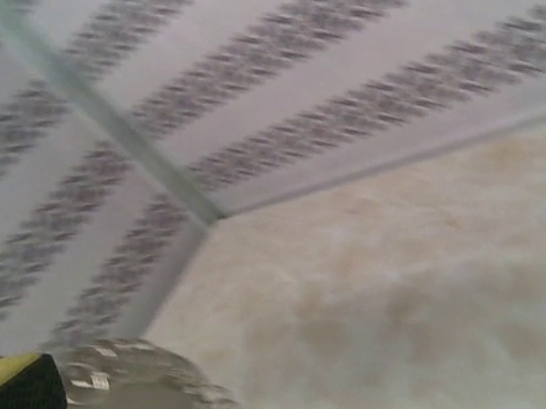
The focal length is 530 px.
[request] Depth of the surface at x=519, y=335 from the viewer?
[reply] Maybe 379 mm.
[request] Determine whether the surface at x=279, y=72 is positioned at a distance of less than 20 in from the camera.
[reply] no
